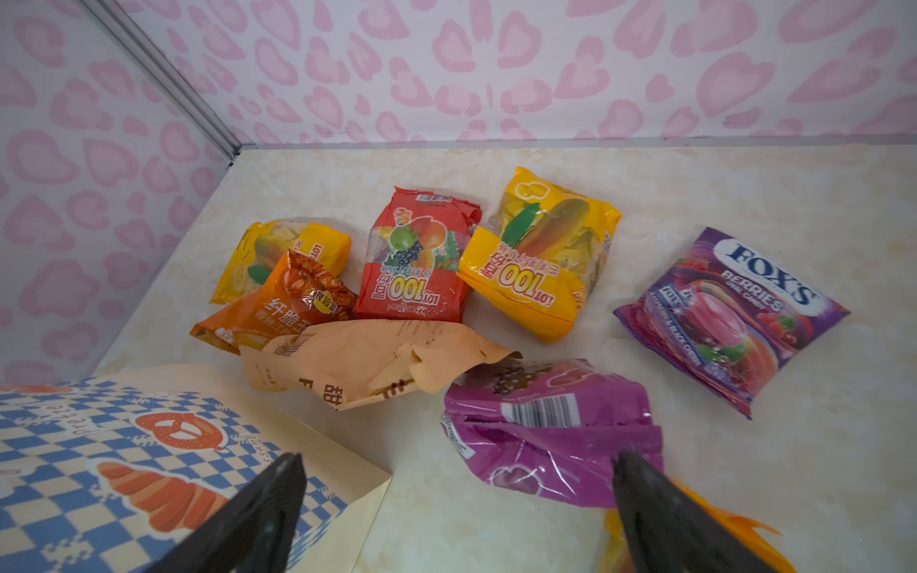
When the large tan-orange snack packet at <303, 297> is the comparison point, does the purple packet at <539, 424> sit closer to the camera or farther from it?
closer
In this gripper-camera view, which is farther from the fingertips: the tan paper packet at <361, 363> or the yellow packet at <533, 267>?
yellow packet
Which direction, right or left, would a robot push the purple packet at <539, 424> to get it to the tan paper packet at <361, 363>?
left
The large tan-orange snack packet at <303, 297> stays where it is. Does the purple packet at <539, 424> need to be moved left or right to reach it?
left
